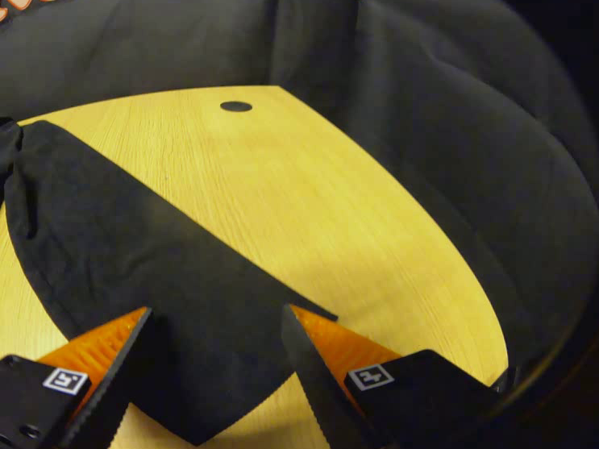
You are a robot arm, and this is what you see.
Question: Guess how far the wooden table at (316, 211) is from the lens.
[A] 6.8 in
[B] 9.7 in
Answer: B

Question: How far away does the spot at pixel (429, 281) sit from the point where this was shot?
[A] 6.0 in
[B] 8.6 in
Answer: B

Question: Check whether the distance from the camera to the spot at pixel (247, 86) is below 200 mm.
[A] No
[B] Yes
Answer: A

